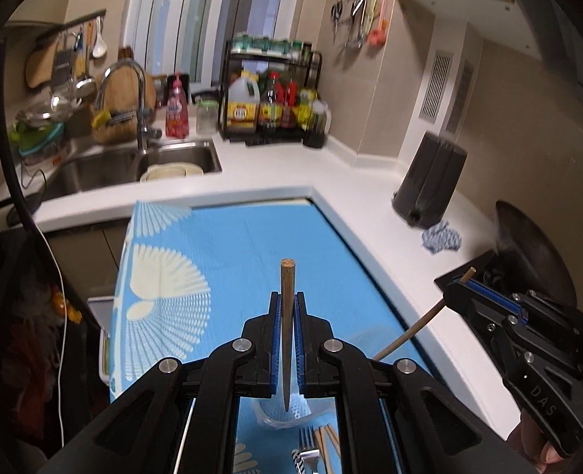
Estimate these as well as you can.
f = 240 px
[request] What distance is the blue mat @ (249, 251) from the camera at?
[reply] Approximately 0.475 metres.
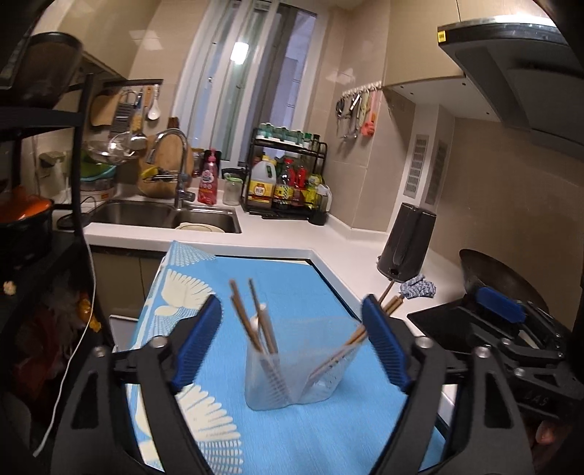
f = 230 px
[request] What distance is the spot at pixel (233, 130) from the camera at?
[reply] Approximately 1.143 metres.
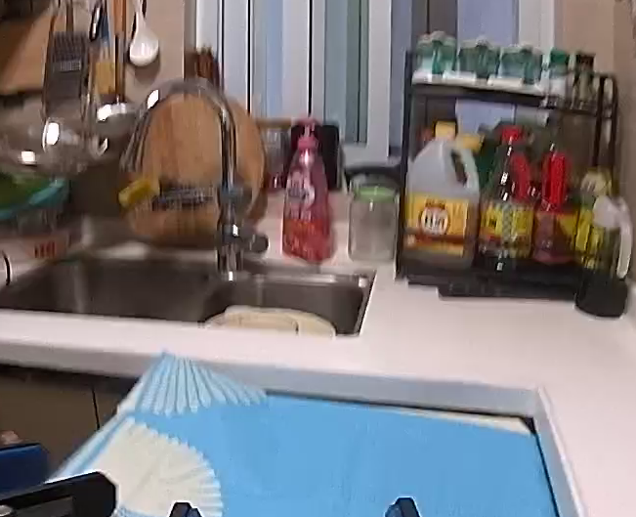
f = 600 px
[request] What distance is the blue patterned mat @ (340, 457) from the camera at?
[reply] Approximately 0.594 metres.
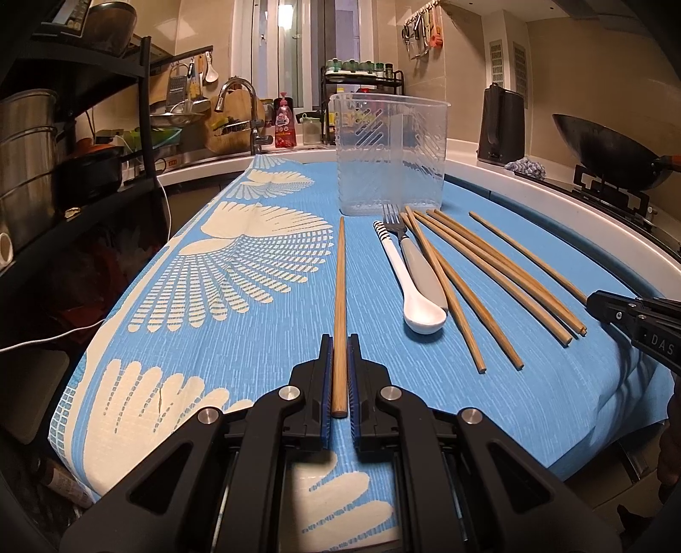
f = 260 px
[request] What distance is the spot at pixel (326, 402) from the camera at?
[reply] Approximately 0.078 metres.
